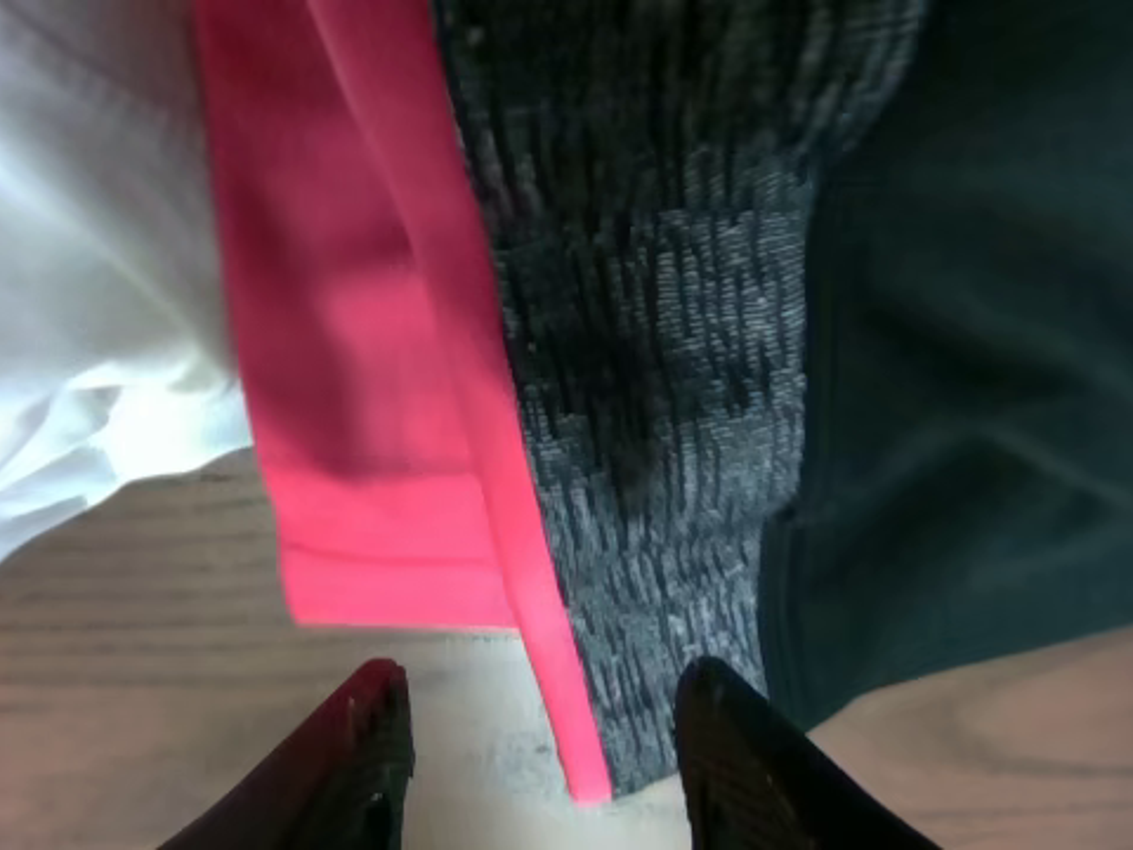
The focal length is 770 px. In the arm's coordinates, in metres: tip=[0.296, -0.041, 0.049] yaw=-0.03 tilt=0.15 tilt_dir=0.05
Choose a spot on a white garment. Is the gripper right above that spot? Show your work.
White garment: at (12, 378)
Spot straight below the gripper: (507, 534)
Error right in the image ≈ -0.062 m
Error up in the image ≈ 0.036 m
Image right, in the arm's axes = (cos(yaw), sin(yaw)) = (cos(-0.03), sin(-0.03)) = (1.000, -0.030)
Image up, in the arm's axes = (-sin(yaw), cos(yaw)) = (0.030, 1.000)
Move = error right × image right + error up × image up = -0.062 × (1.000, -0.030) + 0.036 × (0.030, 1.000) = (-0.061, 0.038) m
Goal = tip + move = (0.296, -0.041) + (-0.061, 0.038) = (0.235, -0.003) m
Length of the move = √((-0.061)² + 0.038²) = 0.072 m
Lined up (within 0.02 m)? 0.072 ≥ 0.02, so no
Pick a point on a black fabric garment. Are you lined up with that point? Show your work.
Black fabric garment: at (1051, 468)
Spot straight below the gripper: (507, 534)
Error right in the image ≈ 0.118 m
Error up in the image ≈ -0.005 m, ignoring height (the point only appears above the landing spot because of the viewpoint)
Image right, in the arm's axes = (cos(yaw), sin(yaw)) = (cos(-0.03), sin(-0.03)) = (1.000, -0.030)
Image up, in the arm's axes = (-sin(yaw), cos(yaw)) = (0.030, 1.000)
Move = error right × image right + error up × image up = 0.118 × (1.000, -0.030) + (-0.005) × (0.030, 1.000) = (0.118, -0.009) m
Goal = tip + move = (0.296, -0.041) + (0.118, -0.009) = (0.414, -0.050) m
Length of the move = √(0.118² + (-0.009)²) = 0.118 m
Lined up (within 0.02 m)? 0.118 ≥ 0.02, so no
